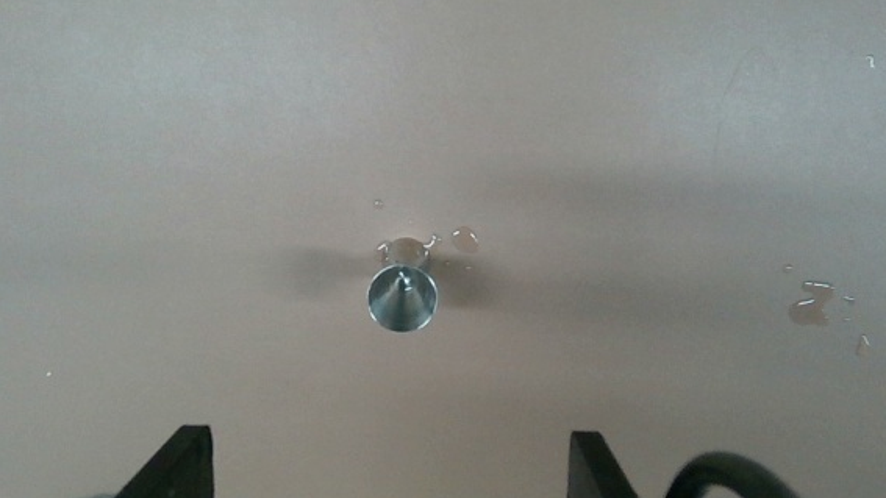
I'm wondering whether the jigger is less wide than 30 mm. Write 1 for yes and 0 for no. 0
